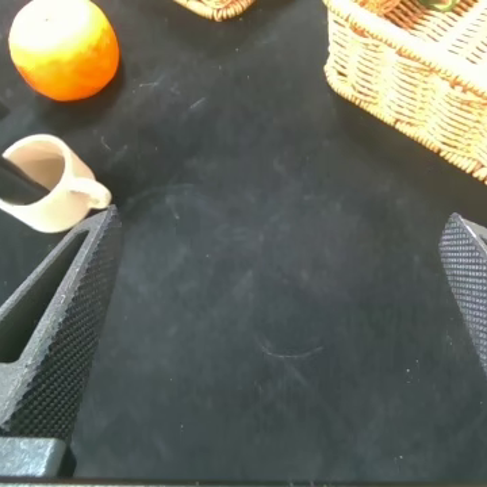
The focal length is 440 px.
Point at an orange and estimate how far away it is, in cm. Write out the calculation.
Pixel: (64, 46)
Opposite edges: (10, 50), (118, 50)
Apparent span = 118 - 10 = 108 px
Actual span ≈ 7.3 cm
Distance = focal length × actual span / apparent span = 440 × 7.3 / 108 = 29.7 cm
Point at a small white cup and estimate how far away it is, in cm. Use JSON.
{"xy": [39, 154], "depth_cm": 28.0}
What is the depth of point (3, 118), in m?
0.34
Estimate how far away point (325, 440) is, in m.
0.22
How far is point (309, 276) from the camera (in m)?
0.25
